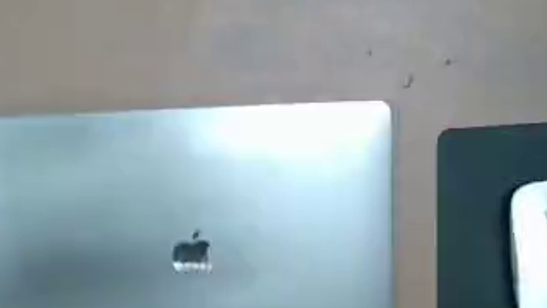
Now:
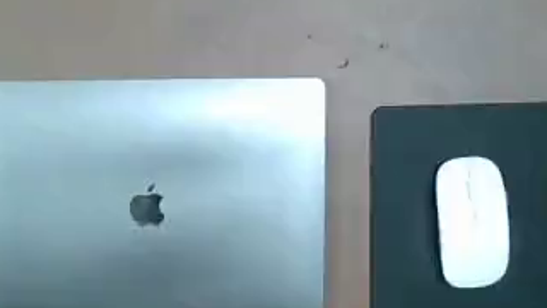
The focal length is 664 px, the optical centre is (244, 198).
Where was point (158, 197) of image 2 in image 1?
[204, 244]
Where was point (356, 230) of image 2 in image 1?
[422, 266]
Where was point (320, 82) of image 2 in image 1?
[384, 105]
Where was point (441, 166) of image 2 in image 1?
[516, 192]
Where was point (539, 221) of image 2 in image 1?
out of view
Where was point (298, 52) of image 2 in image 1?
[356, 71]
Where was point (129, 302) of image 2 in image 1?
out of view
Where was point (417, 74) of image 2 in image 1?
[487, 92]
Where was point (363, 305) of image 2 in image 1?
out of view
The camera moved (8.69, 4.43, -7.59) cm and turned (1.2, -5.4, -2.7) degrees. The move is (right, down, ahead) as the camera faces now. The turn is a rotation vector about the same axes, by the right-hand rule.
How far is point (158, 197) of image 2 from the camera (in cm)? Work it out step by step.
Same point in image 1: (204, 244)
Lens distortion: small
Without the rotation = (204, 244) rotated by (-1.2, 5.4, 2.7) degrees = (264, 257)
Shift in x = 264 - 158 = 106 px
Pixels from centre = 264 - 244 = 20 px
Depth = (focal length * move right - pixels from centre * move ahead) / shift = (664 * 8.69 - 20 * (-7.59)) / 106 = (5770.16 - (-151.8)) / 106 = 5921.96 / 106 = 55.9 cm
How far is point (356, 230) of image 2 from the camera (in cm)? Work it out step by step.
Same point in image 1: (422, 266)
Lens distortion: small
Without the rotation = (422, 266) rotated by (-1.2, 5.4, 2.7) degrees = (488, 292)
Shift in x = 488 - 356 = 132 px
Pixels from centre = 488 - 244 = 244 px
Depth = (focal length * move right - pixels from centre * move ahead) / shift = (664 * 8.69 - 244 * (-7.59)) / 132 = (5770.16 - (-1851.96)) / 132 = 7622.12 / 132 = 57.7 cm
